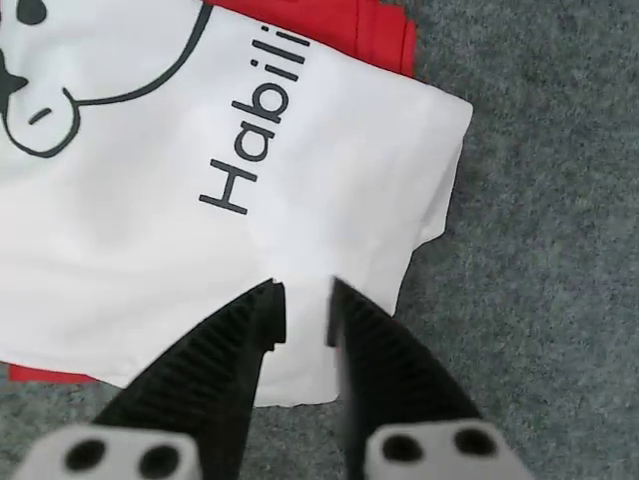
how far is pixel (34, 109) from the white shirt @ (149, 249) in real life
Round it.
6 cm.
How much is the distance from pixel (198, 379) to pixel (576, 195)? Round it.
22 cm.
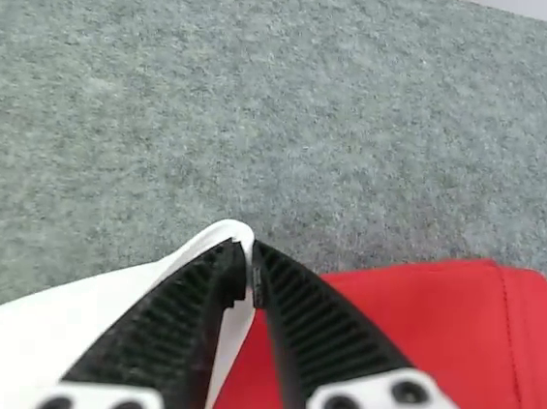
how far is the folded red shirt @ (389, 306) from the white shirt @ (88, 325) in real life
Round it.
11 cm.
How much is the distance from pixel (423, 69) to pixel (75, 2)? Round it.
18 cm.
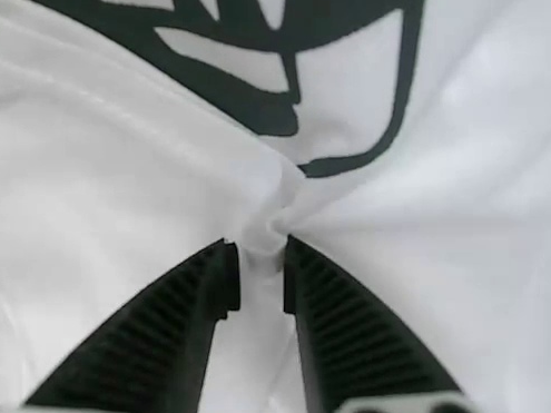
how far is pixel (272, 327) from the white shirt @ (88, 174) in real life
Round it.
7 cm.
How much is the distance from pixel (440, 342) to pixel (153, 258)? Round it.
8 cm.
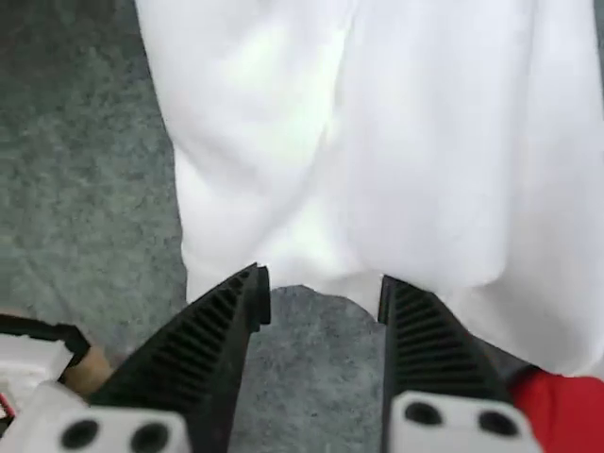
how far is pixel (590, 424) from pixel (131, 149) in real life
Round it.
23 cm.
How much is the distance from pixel (281, 317) to pixel (414, 353)? Round it.
10 cm.
